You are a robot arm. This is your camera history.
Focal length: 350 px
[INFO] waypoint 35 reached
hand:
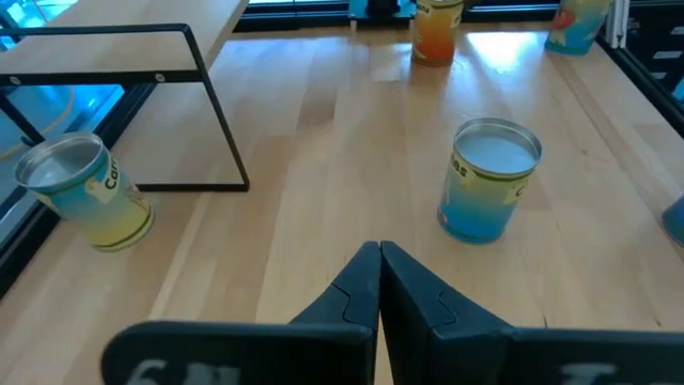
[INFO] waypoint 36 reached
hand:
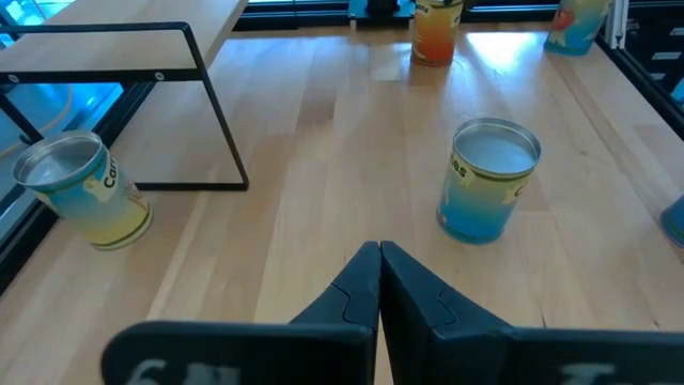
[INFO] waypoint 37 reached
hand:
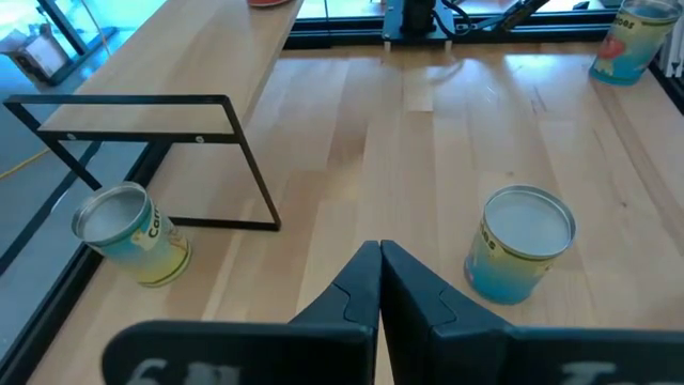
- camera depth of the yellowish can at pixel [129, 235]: 12.1 inches
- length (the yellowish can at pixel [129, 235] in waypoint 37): 4.5 inches
